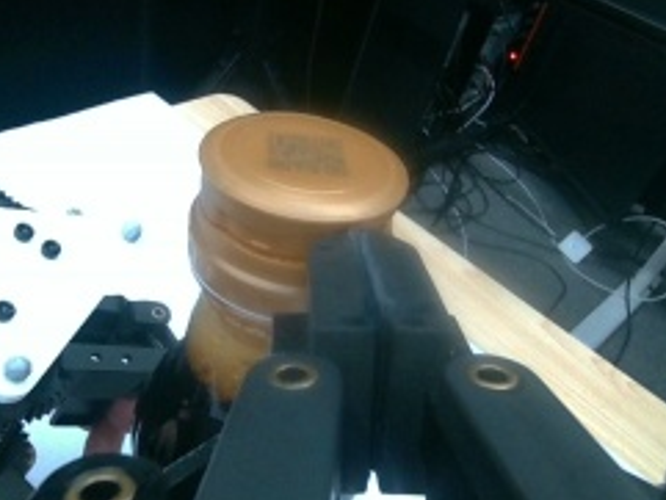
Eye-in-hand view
Input: Give me the depth of the point at 382,343.
Output: 0.08m.
Input: Find the depth of the point at 625,95.
Output: 1.64m.
Input: I need to know: is the point at 346,56 nearer the camera than the point at 421,167 is? True or false?
Output: True.
Input: Need to know if the point at 1,156 is further from the camera than the point at 518,250. True or false?
Output: False.
Input: what is distance between the point at 23,139 and the point at 421,167
Output: 1.42m.
